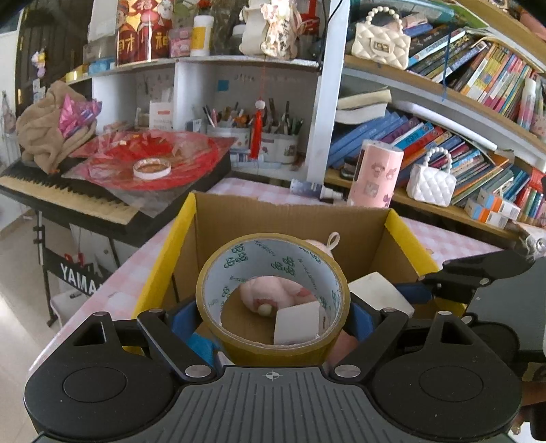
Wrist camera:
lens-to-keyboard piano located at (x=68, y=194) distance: 44.9 centimetres.
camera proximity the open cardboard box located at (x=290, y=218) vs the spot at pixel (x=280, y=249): The spot at pixel (x=280, y=249).
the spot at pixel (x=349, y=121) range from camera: 52.5 centimetres.
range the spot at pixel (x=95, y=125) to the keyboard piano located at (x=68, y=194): 40.2 centimetres.
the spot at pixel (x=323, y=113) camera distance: 49.2 centimetres.
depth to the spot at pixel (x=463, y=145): 49.8 centimetres.
